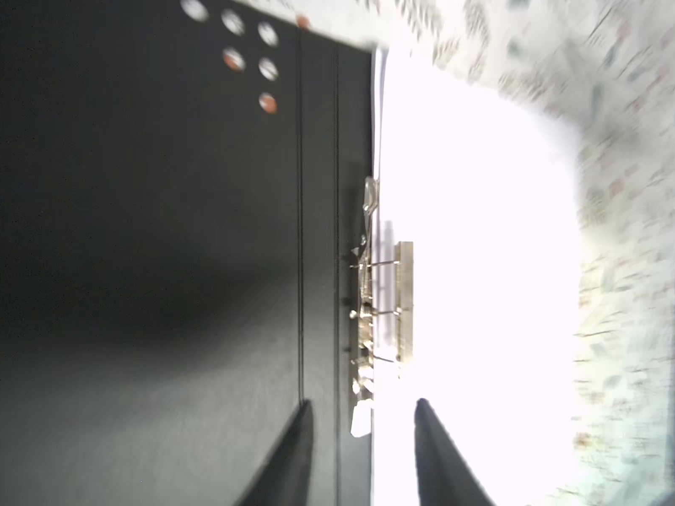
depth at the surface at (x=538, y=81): 22.4 centimeters
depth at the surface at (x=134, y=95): 12.0 centimeters
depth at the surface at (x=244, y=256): 13.7 centimeters
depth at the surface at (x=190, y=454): 13.2 centimeters
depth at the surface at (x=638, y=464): 32.8 centimeters
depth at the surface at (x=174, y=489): 13.0 centimeters
